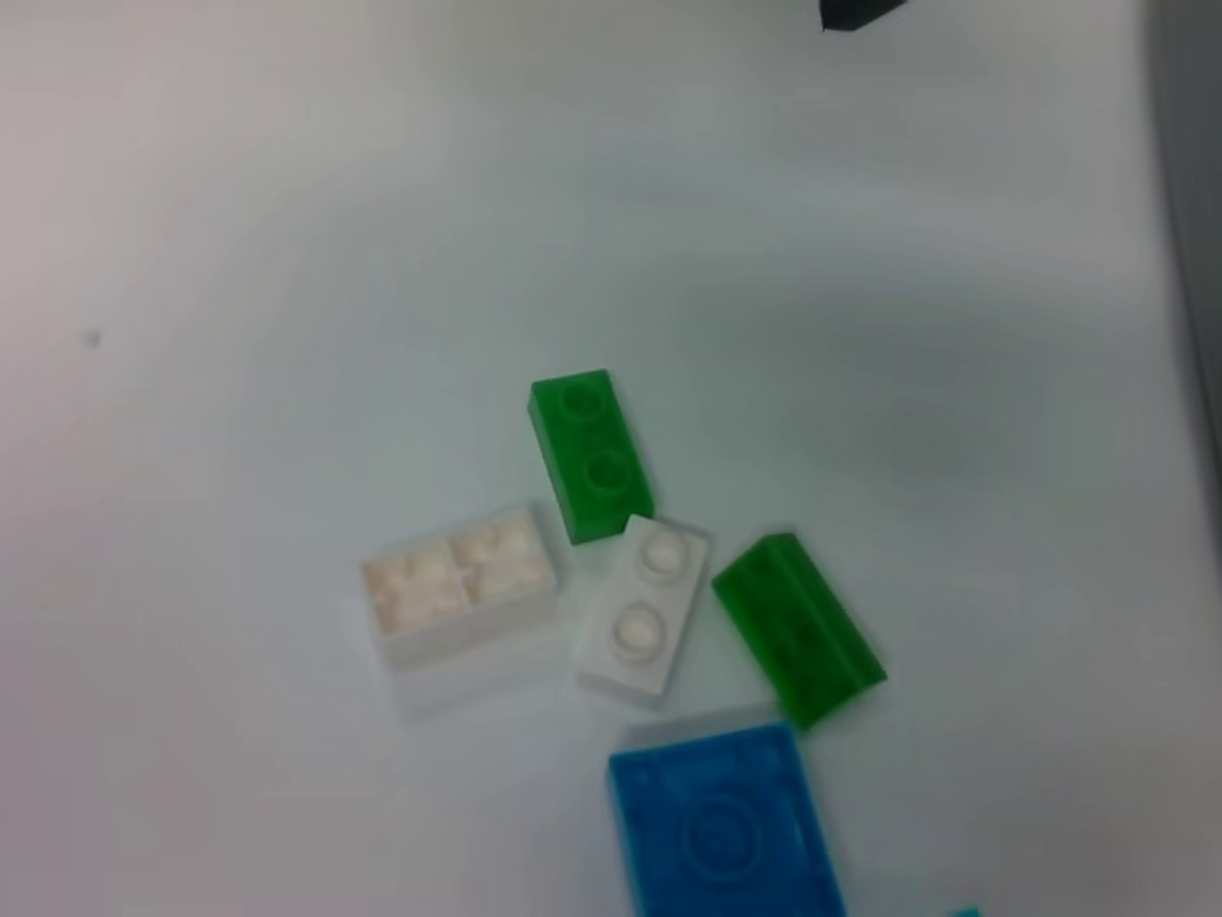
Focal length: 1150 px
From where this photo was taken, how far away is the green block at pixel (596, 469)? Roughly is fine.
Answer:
9 in
